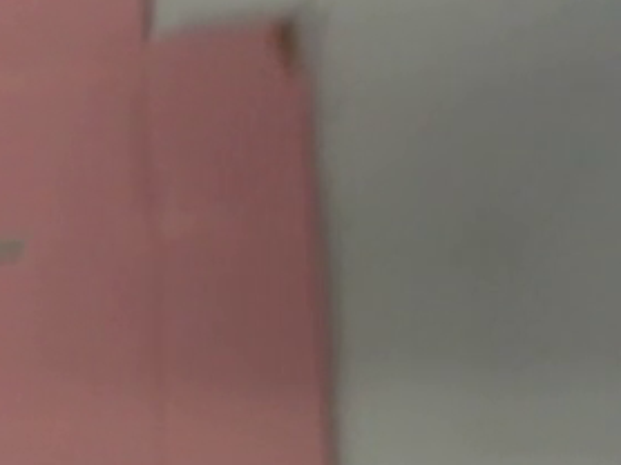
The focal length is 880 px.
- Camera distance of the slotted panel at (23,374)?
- 20.0 cm
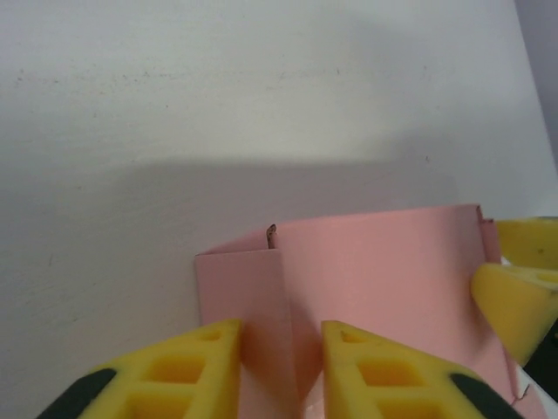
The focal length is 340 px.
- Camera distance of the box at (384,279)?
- 11.5 cm
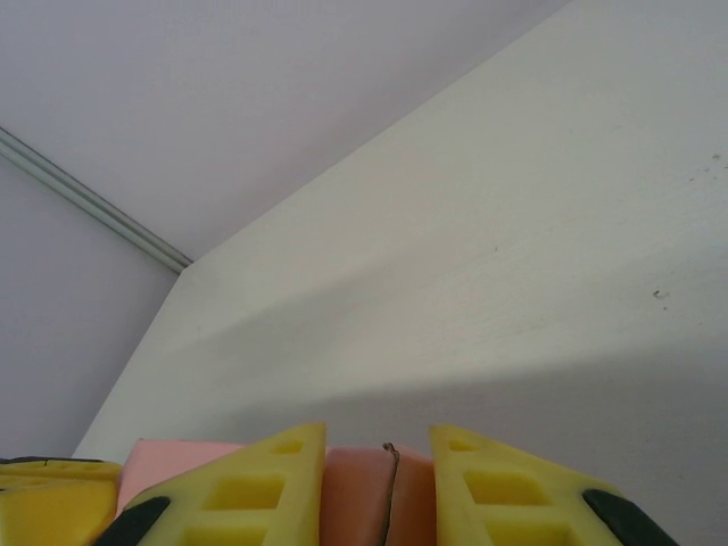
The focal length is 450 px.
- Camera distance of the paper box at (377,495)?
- 8.2 cm
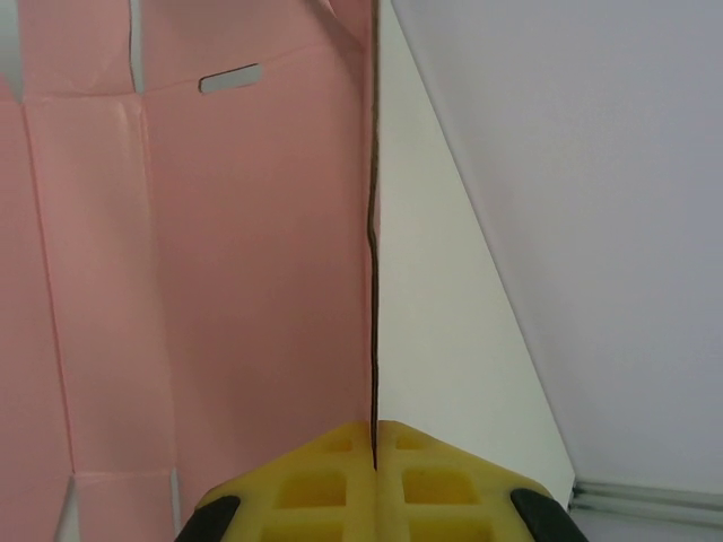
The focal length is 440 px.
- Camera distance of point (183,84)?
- 24.7 cm
